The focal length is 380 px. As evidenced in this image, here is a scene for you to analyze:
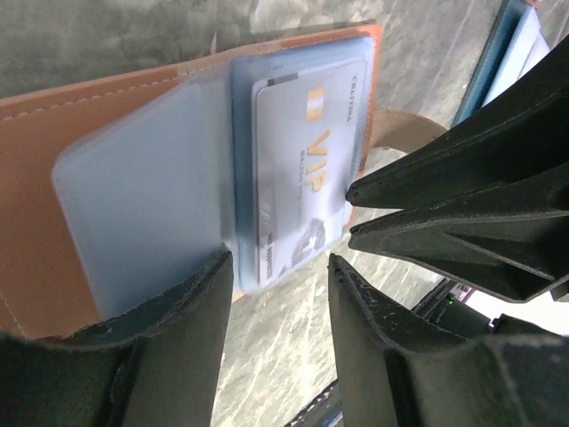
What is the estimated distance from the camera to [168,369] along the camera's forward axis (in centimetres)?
7.1

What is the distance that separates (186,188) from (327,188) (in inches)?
2.73

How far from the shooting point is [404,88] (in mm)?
203

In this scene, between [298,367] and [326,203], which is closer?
[326,203]

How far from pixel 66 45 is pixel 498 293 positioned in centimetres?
17.4

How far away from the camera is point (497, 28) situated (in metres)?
0.253

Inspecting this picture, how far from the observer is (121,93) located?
91 millimetres

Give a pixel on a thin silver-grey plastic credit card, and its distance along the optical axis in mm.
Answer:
[306, 160], 145 mm

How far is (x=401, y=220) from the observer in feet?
0.492

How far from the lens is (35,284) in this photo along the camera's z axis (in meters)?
0.092

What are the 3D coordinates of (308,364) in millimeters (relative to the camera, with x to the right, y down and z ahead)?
(17, 109, 275)

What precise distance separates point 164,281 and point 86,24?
72 millimetres

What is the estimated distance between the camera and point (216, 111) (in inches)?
4.46

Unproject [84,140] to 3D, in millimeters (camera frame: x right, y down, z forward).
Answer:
(-45, -16, 87)

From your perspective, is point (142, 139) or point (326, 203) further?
point (326, 203)

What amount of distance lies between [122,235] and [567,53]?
0.519 feet

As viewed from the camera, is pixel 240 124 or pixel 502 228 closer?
pixel 240 124

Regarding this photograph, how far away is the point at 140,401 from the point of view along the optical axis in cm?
6.1
